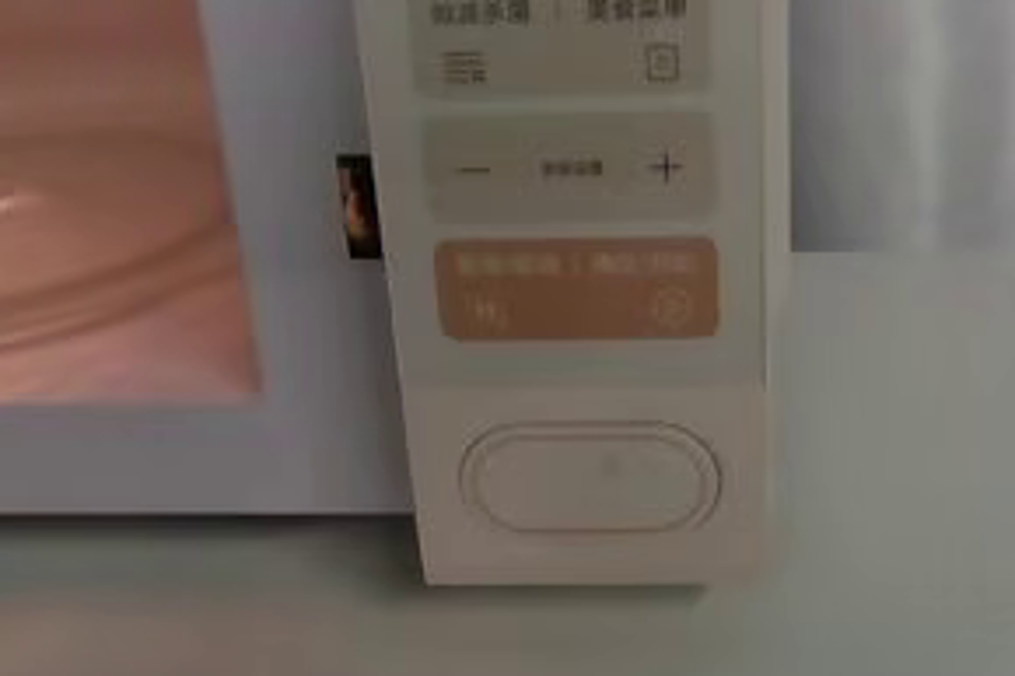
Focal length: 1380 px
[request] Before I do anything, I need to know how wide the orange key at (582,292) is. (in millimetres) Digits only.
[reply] 22
